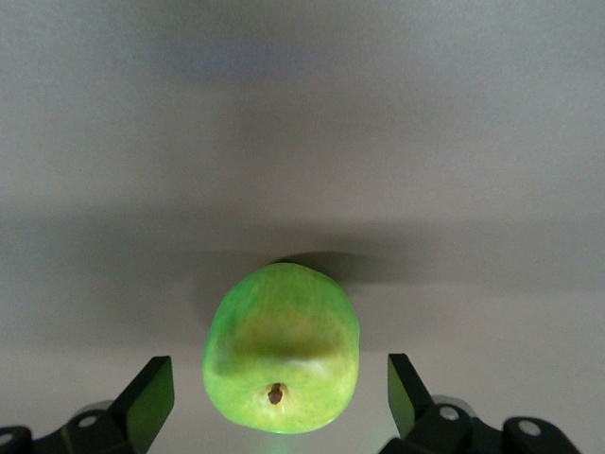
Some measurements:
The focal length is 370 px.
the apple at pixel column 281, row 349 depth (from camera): 6.0 inches
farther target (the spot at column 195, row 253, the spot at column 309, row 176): the spot at column 195, row 253
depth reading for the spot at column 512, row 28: 5.1 inches
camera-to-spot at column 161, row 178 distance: 7.1 inches
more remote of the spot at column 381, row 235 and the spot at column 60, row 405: the spot at column 60, row 405
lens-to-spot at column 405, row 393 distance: 4.8 inches
